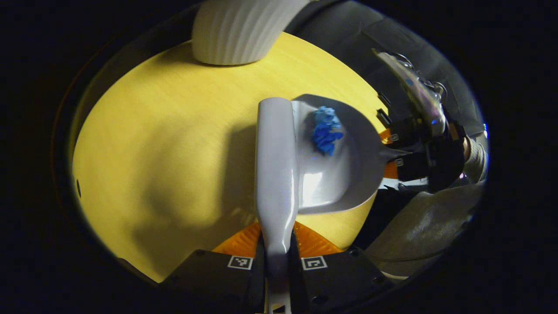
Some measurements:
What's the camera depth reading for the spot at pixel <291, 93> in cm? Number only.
23
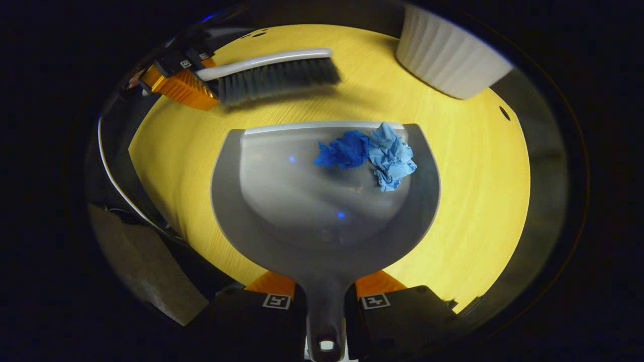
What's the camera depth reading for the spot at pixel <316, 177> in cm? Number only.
17
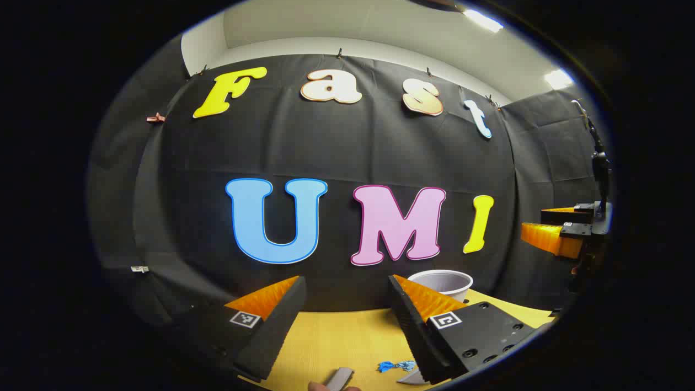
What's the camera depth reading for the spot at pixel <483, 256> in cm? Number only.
60
